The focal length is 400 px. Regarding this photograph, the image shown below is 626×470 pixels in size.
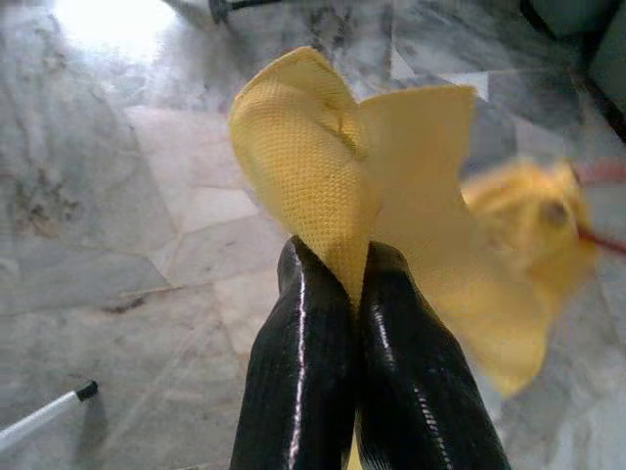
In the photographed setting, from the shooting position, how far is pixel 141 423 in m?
0.64

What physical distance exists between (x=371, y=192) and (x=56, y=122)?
1.06 meters

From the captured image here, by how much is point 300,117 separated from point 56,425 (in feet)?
2.53

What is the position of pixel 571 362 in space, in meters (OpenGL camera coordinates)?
(0.474, -0.239, -0.722)

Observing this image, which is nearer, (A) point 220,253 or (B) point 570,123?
(A) point 220,253

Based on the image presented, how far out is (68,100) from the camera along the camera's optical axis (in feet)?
3.07

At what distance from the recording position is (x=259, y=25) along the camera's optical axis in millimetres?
1059

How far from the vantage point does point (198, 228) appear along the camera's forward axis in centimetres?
79.9

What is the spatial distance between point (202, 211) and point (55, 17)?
76.8cm

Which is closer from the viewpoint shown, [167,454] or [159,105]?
[167,454]

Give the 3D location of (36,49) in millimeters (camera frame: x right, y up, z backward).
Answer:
(-720, 476, -1012)

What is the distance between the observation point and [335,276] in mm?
69

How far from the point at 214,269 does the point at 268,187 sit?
2.328 ft

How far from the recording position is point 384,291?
6.5 centimetres

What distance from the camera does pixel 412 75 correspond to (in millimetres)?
984

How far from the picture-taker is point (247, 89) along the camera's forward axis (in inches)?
3.53

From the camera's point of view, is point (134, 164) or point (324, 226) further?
point (134, 164)

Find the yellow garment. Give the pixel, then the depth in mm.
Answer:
[323, 166], 77 mm
